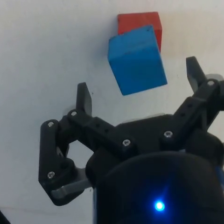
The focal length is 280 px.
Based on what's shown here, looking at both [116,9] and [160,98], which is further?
[160,98]

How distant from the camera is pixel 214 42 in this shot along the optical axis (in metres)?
0.375

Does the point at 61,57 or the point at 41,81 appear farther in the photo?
the point at 41,81

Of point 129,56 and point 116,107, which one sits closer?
point 129,56

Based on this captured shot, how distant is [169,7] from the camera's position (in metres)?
0.346

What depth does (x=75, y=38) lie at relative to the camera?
372mm

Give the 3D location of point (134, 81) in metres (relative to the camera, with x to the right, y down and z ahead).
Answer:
(0.023, -0.032, 0.296)

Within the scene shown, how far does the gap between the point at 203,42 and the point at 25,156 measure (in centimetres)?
35.9

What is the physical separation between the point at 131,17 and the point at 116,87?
0.112 meters

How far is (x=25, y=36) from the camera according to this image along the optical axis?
37.2cm

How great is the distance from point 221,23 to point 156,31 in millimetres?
98

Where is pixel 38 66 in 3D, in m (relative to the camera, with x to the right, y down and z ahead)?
(-0.104, -0.065, 0.400)

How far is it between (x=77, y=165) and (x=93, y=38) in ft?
0.856

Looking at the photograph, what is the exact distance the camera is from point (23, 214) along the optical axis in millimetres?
651

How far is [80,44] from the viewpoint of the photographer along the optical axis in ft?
1.240

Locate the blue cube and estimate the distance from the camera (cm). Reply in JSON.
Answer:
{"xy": [137, 59], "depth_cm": 28.0}

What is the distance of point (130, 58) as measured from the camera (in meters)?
0.279

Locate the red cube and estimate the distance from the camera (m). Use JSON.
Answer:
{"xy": [140, 24], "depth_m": 0.326}

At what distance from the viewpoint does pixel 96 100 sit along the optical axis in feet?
1.431
